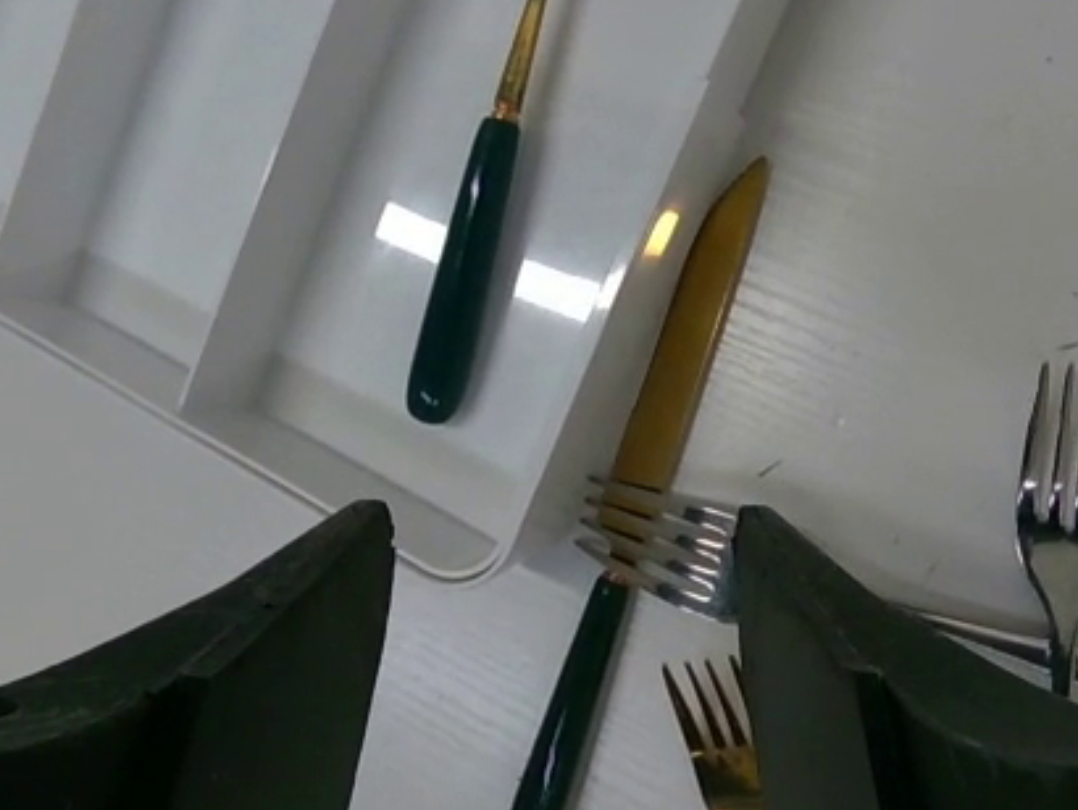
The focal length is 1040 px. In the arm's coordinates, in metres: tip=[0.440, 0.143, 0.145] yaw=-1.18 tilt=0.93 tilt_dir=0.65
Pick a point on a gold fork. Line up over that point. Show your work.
Gold fork: at (724, 758)
Where the gripper would land: (740, 473)
Gap right in the picture ≈ -0.005 m
Gap up in the picture ≈ -0.075 m
Picture right, in the arm's axes = (cos(yaw), sin(yaw)) = (cos(-1.18), sin(-1.18)) = (0.381, -0.925)
Picture up, in the arm's axes = (-sin(yaw), cos(yaw)) = (0.925, 0.381)
Move = gap right · picture right + gap up · picture up = -0.005 · (0.381, -0.925) + (-0.075) · (0.925, 0.381) = (-0.071, -0.024) m
New position = tip + move = (0.440, 0.143) + (-0.071, -0.024) = (0.369, 0.119) m
Distance to move = √((-0.071)² + (-0.024)²) = 0.075 m
Lined up before moving (within 0.02 m)? 0.075 ≥ 0.02, so no
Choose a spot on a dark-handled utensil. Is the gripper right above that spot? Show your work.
Dark-handled utensil: at (661, 422)
Where the gripper would land: (740, 473)
Gap right in the picture ≈ -0.021 m
Gap up in the picture ≈ 0.013 m
Picture right, in the arm's axes = (cos(yaw), sin(yaw)) = (cos(-1.18), sin(-1.18)) = (0.381, -0.925)
Picture up, in the arm's axes = (-sin(yaw), cos(yaw)) = (0.925, 0.381)
Move = gap right · picture right + gap up · picture up = -0.021 · (0.381, -0.925) + 0.013 · (0.925, 0.381) = (0.004, 0.024) m
New position = tip + move = (0.440, 0.143) + (0.004, 0.024) = (0.444, 0.167) m
Distance to move = √(0.004² + 0.024²) = 0.024 m
Lined up (within 0.02 m)? 0.024 ≥ 0.02, so no
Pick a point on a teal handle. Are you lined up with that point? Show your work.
Teal handle: at (456, 311)
Where the gripper would land: (740, 473)
Gap right in the picture ≈ -0.073 m
Gap up in the picture ≈ 0.042 m
Picture right, in the arm's axes = (cos(yaw), sin(yaw)) = (cos(-1.18), sin(-1.18)) = (0.381, -0.925)
Picture up, in the arm's axes = (-sin(yaw), cos(yaw)) = (0.925, 0.381)
Move = gap right · picture right + gap up · picture up = -0.073 · (0.381, -0.925) + 0.042 · (0.925, 0.381) = (0.011, 0.084) m
New position = tip + move = (0.440, 0.143) + (0.011, 0.084) = (0.451, 0.227) m
Distance to move = √(0.011² + 0.084²) = 0.085 m
Lined up (within 0.02 m)? 0.085 ≥ 0.02, so no
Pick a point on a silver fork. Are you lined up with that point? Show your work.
Silver fork: at (1068, 506)
Where the gripper would land: (740, 473)
Gap right in the picture ≈ 0.078 m
Gap up in the picture ≈ -0.006 m
Picture right, in the arm's axes = (cos(yaw), sin(yaw)) = (cos(-1.18), sin(-1.18)) = (0.381, -0.925)
Picture up, in the arm's axes = (-sin(yaw), cos(yaw)) = (0.925, 0.381)
Move = gap right · picture right + gap up · picture up = 0.078 · (0.381, -0.925) + (-0.006) · (0.925, 0.381) = (0.024, -0.074) m
New position = tip + move = (0.440, 0.143) + (0.024, -0.074) = (0.464, 0.069) m
Distance to move = √(0.024² + (-0.074)²) = 0.078 m
Lined up (within 0.02 m)? 0.078 ≥ 0.02, so no
